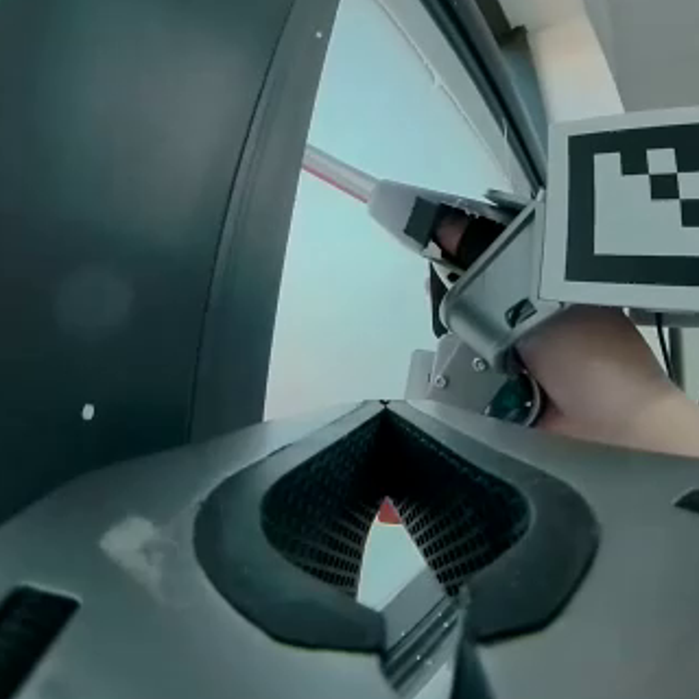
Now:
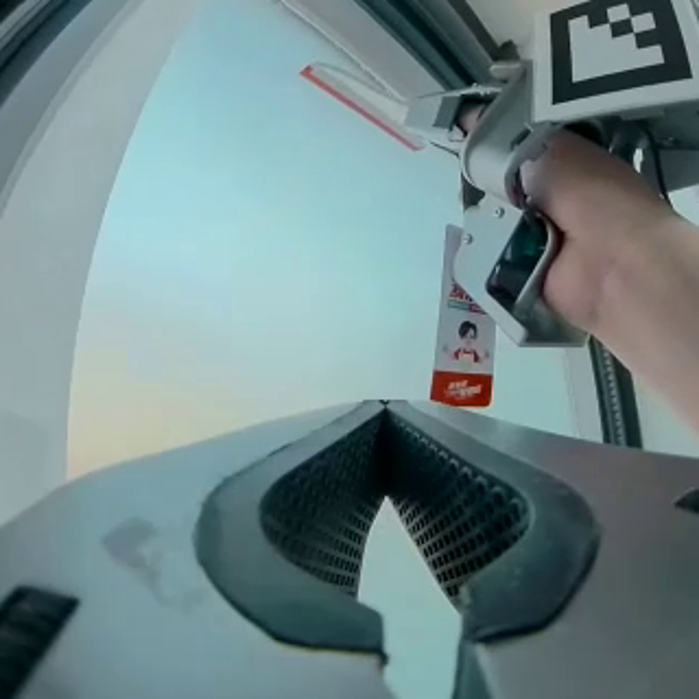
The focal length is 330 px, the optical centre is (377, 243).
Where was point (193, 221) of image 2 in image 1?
[336, 124]
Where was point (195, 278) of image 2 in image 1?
[337, 152]
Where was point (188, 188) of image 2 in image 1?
[333, 106]
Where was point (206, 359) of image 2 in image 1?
[340, 193]
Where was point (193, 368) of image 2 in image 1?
[335, 195]
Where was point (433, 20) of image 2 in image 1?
[469, 25]
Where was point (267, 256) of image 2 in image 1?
[364, 151]
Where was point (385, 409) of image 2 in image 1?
on the gripper
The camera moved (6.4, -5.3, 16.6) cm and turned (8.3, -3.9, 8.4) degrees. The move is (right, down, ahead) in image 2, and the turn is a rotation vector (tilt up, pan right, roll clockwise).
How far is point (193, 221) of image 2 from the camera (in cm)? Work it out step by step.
In image 1: (336, 124)
Lens distortion: too large to triangulate
Depth ~ 15.9 cm
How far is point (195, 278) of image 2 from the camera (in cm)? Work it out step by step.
In image 1: (337, 152)
Lens distortion: too large to triangulate
Depth ~ 15.1 cm
